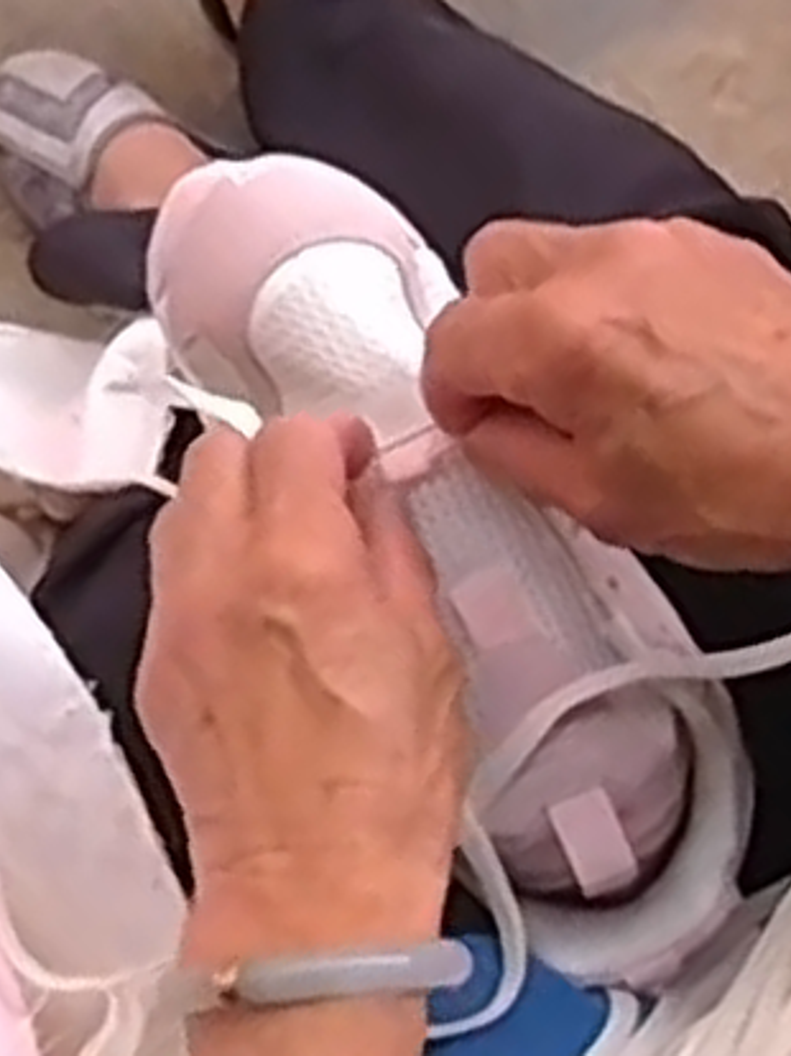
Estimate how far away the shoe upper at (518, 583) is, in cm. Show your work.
Opposite edges: (197, 168), (705, 941)
True size ≈ 24.9 cm
Apparent size = √((705 - 197)² + (941 - 168)²) = 925 px
Focal length ≈ 1730 px
Depth = focal length · true size / apparent size = 1730 · 24.9 / 925 = 46.6 cm
